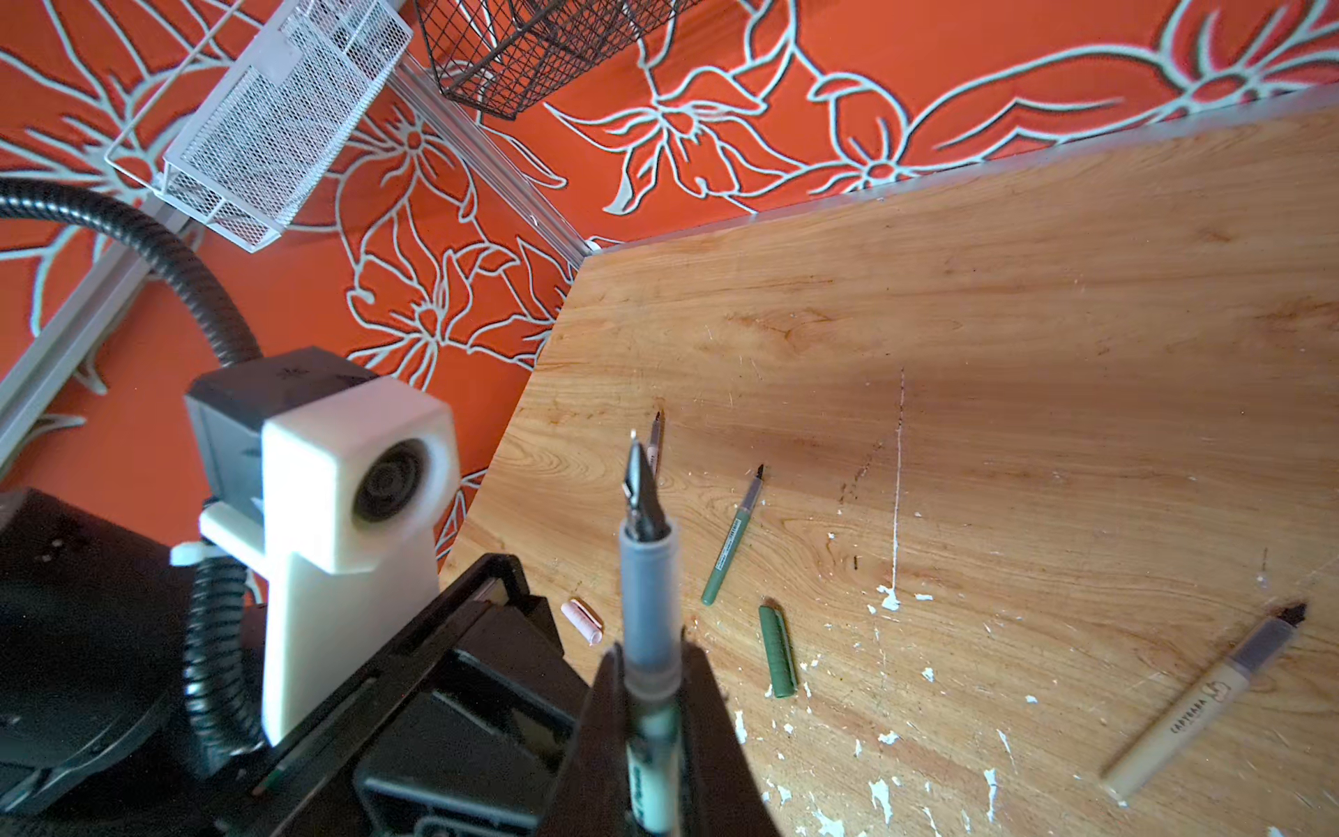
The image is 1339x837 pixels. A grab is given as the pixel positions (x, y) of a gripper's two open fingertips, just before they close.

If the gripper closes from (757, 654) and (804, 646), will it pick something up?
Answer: Yes

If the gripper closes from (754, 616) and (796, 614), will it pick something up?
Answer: Yes

